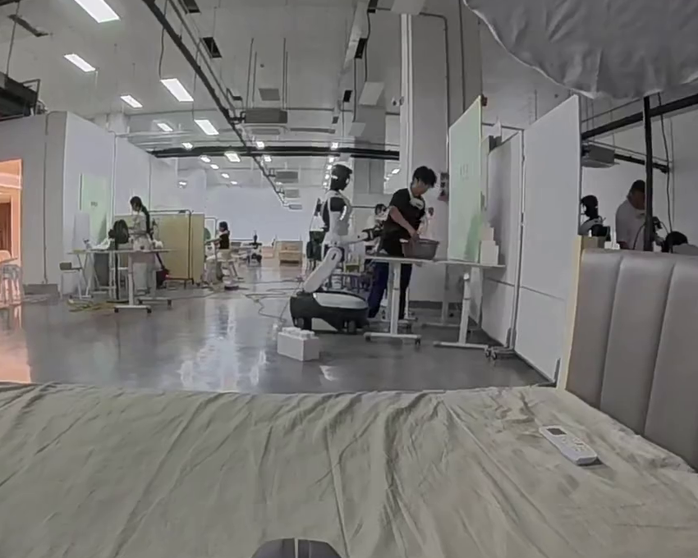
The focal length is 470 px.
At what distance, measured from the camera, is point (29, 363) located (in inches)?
113.97

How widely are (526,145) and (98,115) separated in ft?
23.216

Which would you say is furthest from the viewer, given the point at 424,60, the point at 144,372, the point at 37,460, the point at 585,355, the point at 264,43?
the point at 264,43

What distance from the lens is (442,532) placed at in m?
0.489

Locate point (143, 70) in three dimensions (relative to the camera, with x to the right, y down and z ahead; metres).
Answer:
(-3.372, -3.669, 7.012)

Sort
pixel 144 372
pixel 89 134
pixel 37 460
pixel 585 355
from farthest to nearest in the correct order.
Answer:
pixel 89 134 → pixel 144 372 → pixel 585 355 → pixel 37 460

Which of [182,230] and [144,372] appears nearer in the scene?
[144,372]

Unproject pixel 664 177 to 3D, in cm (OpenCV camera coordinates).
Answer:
(594.0, -208.1, 749.6)

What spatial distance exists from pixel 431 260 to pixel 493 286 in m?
0.642

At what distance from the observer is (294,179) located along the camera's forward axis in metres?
7.441

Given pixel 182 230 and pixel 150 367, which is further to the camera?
pixel 182 230

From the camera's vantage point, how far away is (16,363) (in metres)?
2.876

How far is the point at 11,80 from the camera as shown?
5441mm

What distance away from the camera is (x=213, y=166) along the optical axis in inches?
288.77

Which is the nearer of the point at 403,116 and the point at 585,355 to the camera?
the point at 585,355

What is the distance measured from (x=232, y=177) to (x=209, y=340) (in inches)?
163.35

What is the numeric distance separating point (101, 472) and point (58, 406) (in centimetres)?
32.9

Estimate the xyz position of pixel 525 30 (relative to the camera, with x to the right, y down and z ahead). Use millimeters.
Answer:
(472, -664, 1088)

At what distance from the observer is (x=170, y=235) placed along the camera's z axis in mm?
6929

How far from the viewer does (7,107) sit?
5.689 m

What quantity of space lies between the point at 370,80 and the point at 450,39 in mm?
1673

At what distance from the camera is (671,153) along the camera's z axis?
7257 mm

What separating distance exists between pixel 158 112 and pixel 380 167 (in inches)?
155.00
